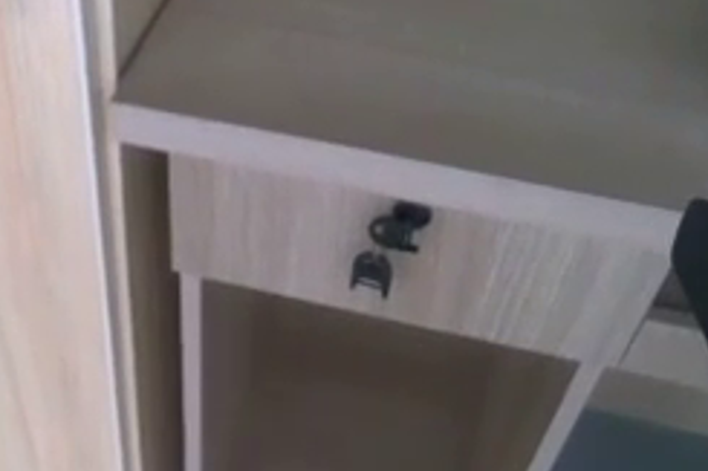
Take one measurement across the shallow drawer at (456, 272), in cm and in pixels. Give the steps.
Physical size ≈ 28.4 cm
Edge pixels: (172, 213), (639, 310)
Size in pixels = √((639 − 172)² + (310 − 213)²) = 477 px
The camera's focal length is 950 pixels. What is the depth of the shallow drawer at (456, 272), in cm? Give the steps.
Depth = focal length × physical size ÷ size in pixels = 950 × 28.4 ÷ 477 = 56.6 cm
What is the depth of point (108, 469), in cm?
81.4
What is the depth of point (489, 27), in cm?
58.5
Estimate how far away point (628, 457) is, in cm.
115.5
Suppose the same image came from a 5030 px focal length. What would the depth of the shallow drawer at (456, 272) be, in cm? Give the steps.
Depth = focal length × physical size ÷ size in pixels = 5030 × 28.4 ÷ 477 = 299.5 cm
